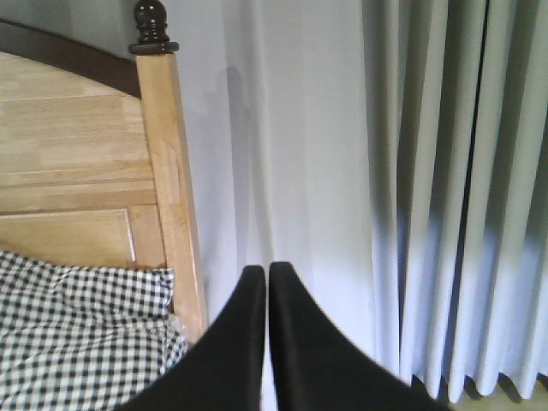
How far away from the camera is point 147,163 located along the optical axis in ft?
2.802

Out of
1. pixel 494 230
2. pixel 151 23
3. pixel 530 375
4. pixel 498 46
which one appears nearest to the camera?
pixel 151 23

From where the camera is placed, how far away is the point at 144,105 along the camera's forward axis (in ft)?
2.654

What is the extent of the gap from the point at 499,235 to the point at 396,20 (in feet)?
2.018

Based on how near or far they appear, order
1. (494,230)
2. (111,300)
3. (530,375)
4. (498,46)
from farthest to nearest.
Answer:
(530,375) > (494,230) > (498,46) > (111,300)

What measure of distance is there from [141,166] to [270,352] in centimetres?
79.7

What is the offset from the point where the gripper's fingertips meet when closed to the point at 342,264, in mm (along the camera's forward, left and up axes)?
(880, -182, -151)

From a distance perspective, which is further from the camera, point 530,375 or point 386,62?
point 530,375

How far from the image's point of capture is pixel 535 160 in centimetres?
104.8

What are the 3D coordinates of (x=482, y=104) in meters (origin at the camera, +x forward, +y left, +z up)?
(0.982, -0.497, 0.189)

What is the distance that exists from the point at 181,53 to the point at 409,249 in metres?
0.734

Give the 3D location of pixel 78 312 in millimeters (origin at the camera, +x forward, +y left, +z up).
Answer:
(847, 371, -247)

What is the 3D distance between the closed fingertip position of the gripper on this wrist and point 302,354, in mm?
47

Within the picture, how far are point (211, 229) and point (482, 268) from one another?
2.402ft

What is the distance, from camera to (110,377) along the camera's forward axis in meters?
0.707

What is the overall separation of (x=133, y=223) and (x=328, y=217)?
434 millimetres

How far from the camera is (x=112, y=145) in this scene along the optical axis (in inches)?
33.43

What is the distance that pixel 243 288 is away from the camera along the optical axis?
10.3 centimetres

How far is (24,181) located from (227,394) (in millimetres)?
947

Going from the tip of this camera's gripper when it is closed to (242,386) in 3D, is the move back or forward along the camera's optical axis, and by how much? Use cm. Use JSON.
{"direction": "back", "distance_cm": 5.7}

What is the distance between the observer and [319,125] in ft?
3.096

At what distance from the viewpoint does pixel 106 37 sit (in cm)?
91.8

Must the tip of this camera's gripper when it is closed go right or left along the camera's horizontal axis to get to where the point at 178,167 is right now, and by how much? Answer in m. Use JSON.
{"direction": "left", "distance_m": 0.174}

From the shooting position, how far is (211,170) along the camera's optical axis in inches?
39.11

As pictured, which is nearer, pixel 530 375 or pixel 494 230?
pixel 494 230

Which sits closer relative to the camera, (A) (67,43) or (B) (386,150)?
(A) (67,43)

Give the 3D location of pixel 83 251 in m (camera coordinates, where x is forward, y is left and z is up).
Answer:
(0.918, 0.392, -0.138)
